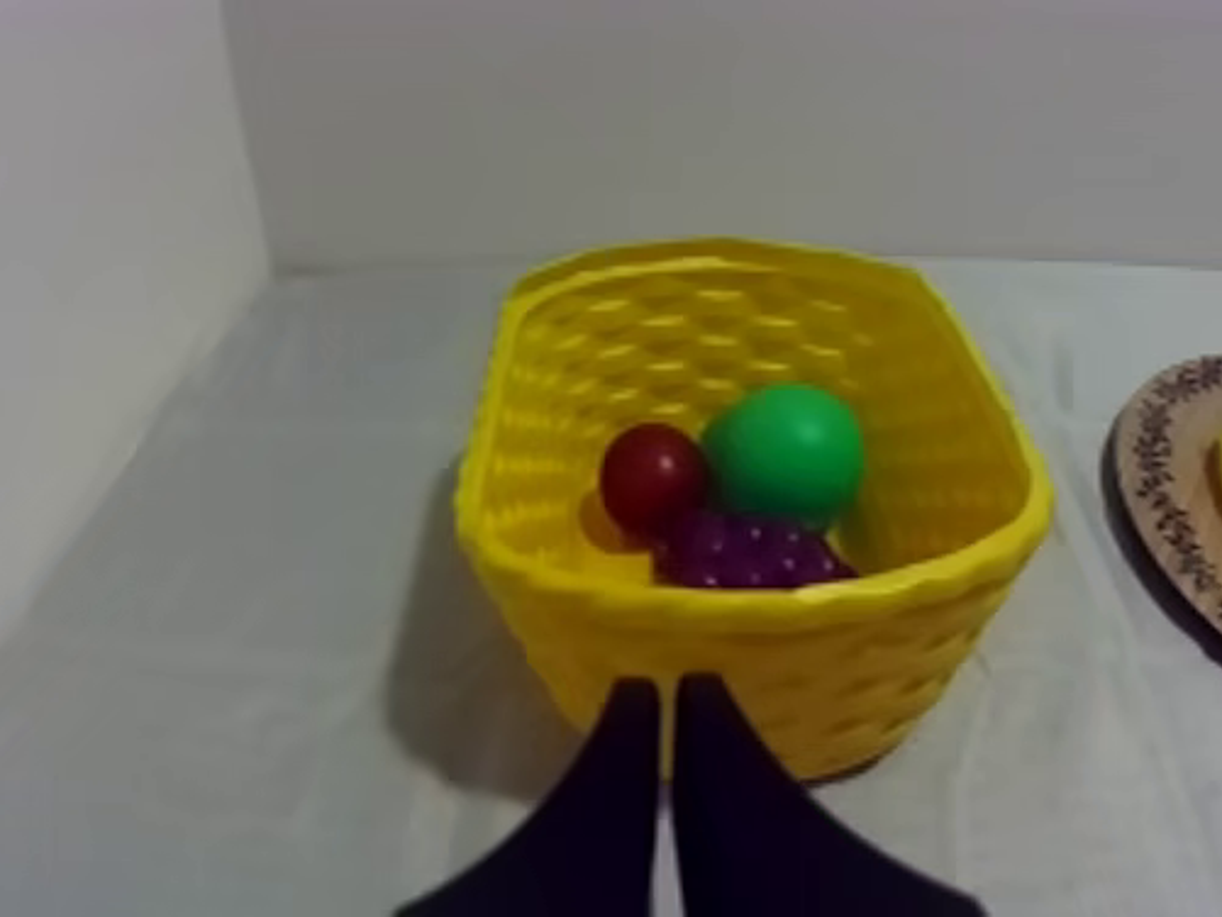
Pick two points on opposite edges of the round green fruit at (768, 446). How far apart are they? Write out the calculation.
Real size ≈ 7.1 cm
Endpoints: (706, 431), (862, 470)
Size in the image = √((862 − 706)² + (470 − 431)²) = 161 px
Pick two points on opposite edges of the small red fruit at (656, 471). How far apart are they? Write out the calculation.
Real size ≈ 4.8 cm
Endpoints: (608, 513), (692, 442)
Size in the image = √((692 − 608)² + (513 − 442)²) = 110 px
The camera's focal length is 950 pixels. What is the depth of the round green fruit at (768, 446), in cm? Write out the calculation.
Depth = focal length × real size / size in the image = 950 × 7.1 / 161 = 41.9 cm
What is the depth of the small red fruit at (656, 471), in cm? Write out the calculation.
Depth = focal length × real size / size in the image = 950 × 4.8 / 110 = 41.5 cm
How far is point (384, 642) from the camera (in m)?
0.39
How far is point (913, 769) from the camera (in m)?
0.32
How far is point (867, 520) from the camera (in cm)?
40.6
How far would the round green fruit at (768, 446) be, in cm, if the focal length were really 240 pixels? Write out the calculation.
Depth = focal length × real size / size in the image = 240 × 7.1 / 161 = 10.6 cm
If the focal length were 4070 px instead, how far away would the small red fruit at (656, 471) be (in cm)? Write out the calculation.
Depth = focal length × real size / size in the image = 4070 × 4.8 / 110 = 177.6 cm
